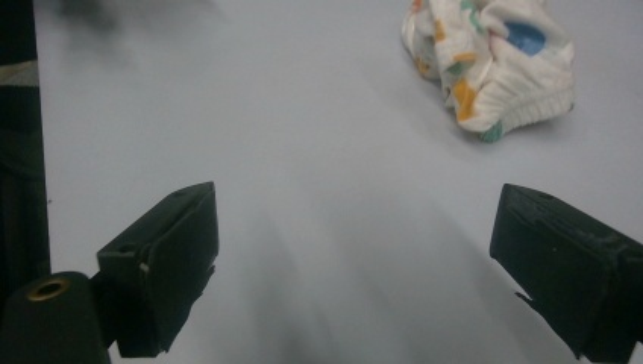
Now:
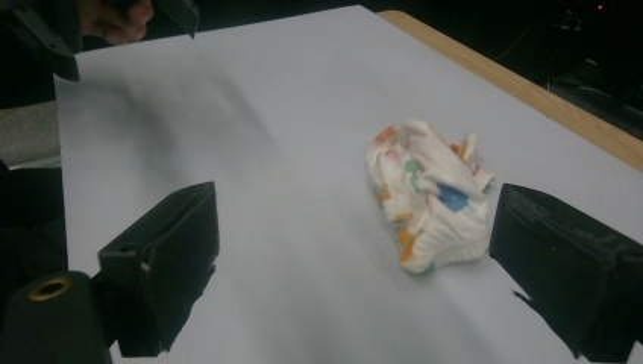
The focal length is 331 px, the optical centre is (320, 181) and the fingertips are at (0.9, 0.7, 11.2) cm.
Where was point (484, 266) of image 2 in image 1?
[566, 128]
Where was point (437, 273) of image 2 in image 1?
[504, 140]
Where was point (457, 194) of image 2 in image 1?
[531, 36]
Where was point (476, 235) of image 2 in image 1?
[560, 83]
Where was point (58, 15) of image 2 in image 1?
out of view
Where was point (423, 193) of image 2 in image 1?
[485, 35]
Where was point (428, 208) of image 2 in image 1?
[492, 56]
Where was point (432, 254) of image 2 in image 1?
[501, 109]
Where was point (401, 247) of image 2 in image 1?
[457, 107]
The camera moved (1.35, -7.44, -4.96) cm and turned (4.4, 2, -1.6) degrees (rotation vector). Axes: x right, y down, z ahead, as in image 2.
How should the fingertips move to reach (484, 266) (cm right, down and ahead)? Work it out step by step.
Match in image 1: (566, 128)
Lens distortion: small
Without the rotation = (566, 128) rotated by (-4.4, -2, 1.6) degrees = (548, 161)
Parallax in y = 161 - 266 = -105 px
Pixels from centre = 161 - 181 = -20 px
Depth = (focal length * move down - pixels from centre * move ahead) / parallax = (331 * (-7.44) - (-20) * (-4.96)) / (-105) = (-2462.64 - 99.2) / (-105) = -2561.84 / (-105) = 24.4 cm
Right of the camera = (x - centre x) * depth / focal length = (484 - 320) * 24.4 / 331 = 12.1 cm
Down from the camera = (y - centre y) * depth / focal length = (266 - 181) * 24.4 / 331 = 6.3 cm
Offset = (right, down, depth) - fingertips = (12.1, 6.3, 24.4) - (0.9, 0.7, 11.2) = (11.2, 5.6, 13.2) cm
Between the fingers? no
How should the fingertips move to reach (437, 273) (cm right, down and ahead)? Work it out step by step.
Match in image 1: (504, 140)
Lens distortion: small
Without the rotation = (504, 140) rotated by (-4.4, -2, 1.6) degrees = (489, 171)
Parallax in y = 171 - 273 = -102 px
Pixels from centre = 171 - 181 = -10 px
Depth = (focal length * move down - pixels from centre * move ahead) / parallax = (331 * (-7.44) - (-10) * (-4.96)) / (-102) = (-2462.64 - 49.6) / (-102) = -2512.24 / (-102) = 24.6 cm
Right of the camera = (x - centre x) * depth / focal length = (437 - 320) * 24.6 / 331 = 8.7 cm
Down from the camera = (y - centre y) * depth / focal length = (273 - 181) * 24.6 / 331 = 6.8 cm
Offset = (right, down, depth) - fingertips = (8.7, 6.8, 24.6) - (0.9, 0.7, 11.2) = (7.8, 6.1, 13.4) cm
Between the fingers? no
